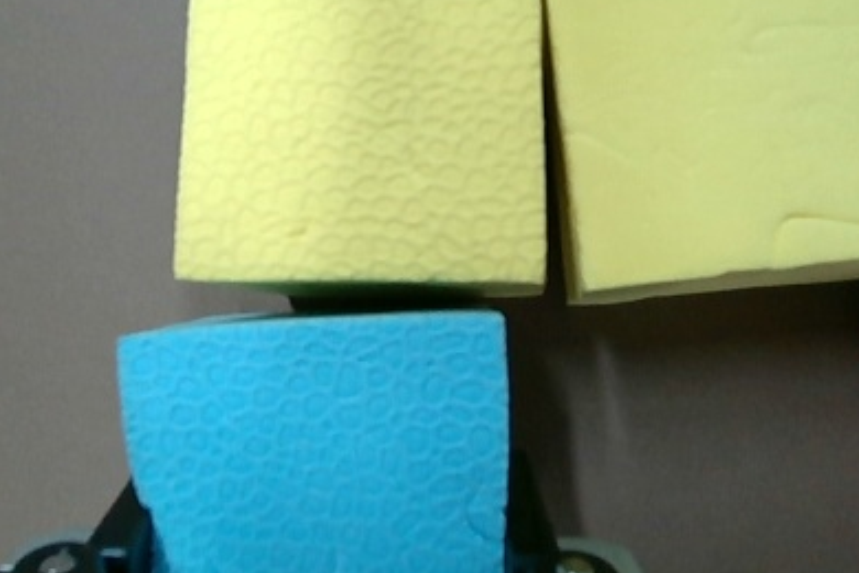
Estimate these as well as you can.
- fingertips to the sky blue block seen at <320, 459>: 44 mm.
